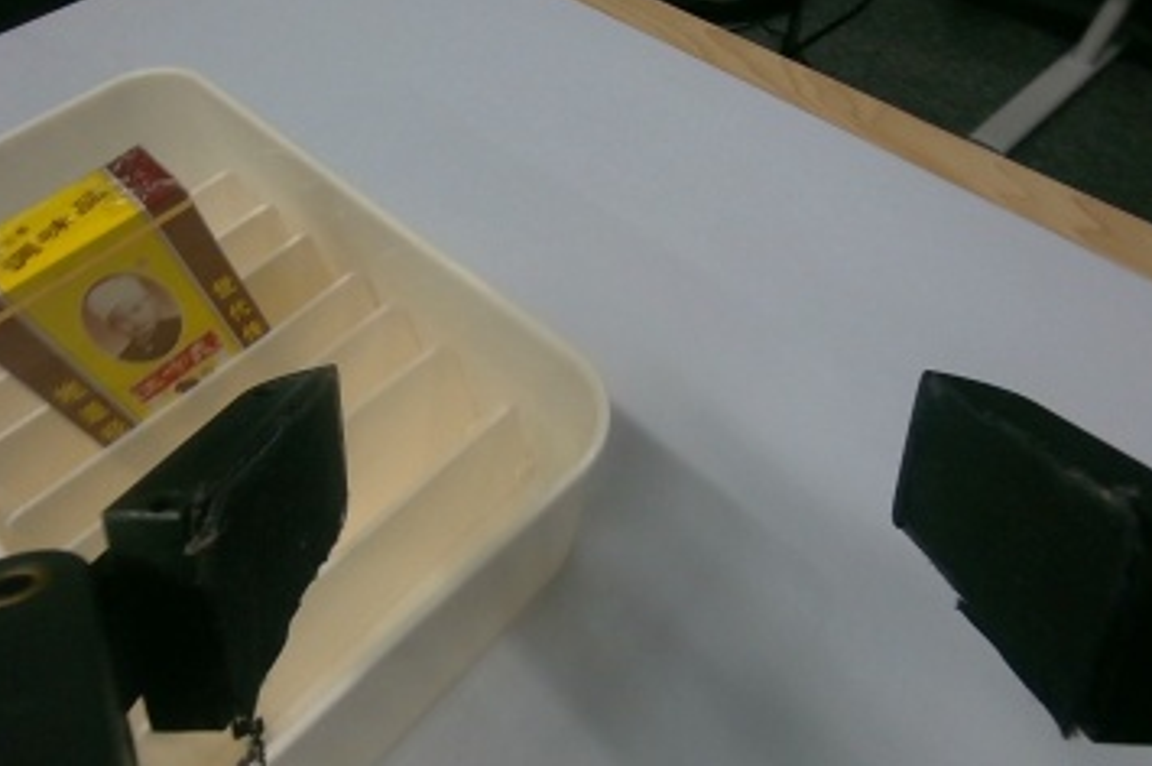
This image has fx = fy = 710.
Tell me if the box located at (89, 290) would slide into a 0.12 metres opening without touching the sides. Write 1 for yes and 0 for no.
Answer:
1
